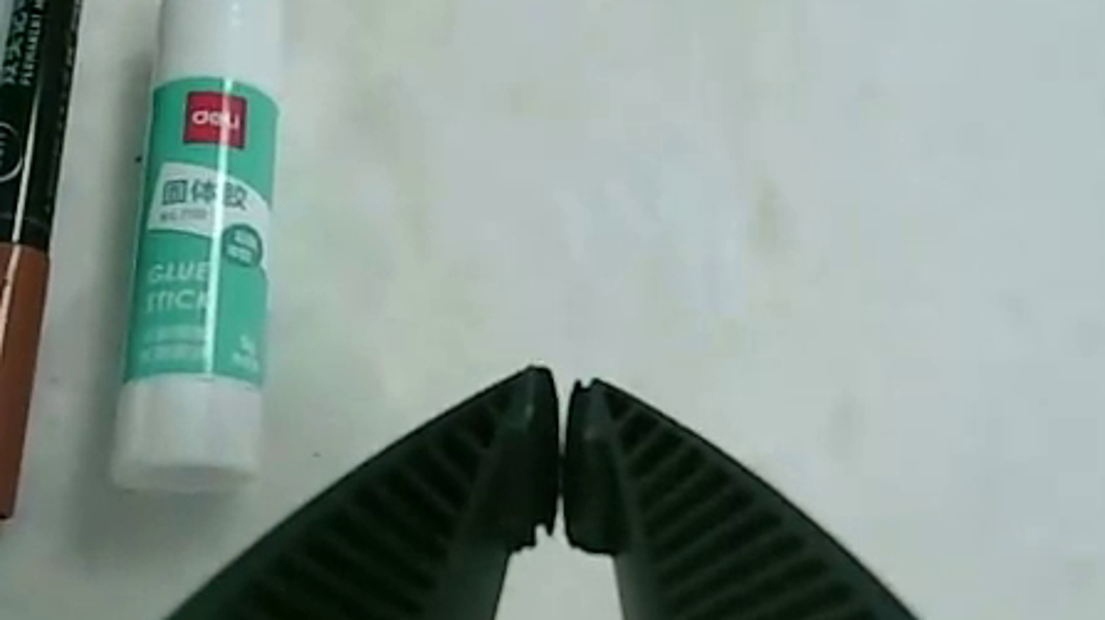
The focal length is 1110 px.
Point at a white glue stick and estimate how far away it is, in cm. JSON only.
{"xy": [201, 228], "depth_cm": 16.8}
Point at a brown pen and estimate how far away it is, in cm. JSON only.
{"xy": [18, 142], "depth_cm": 17.7}
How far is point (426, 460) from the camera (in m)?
0.112
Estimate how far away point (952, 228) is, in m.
0.213
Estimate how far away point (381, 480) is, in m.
0.109
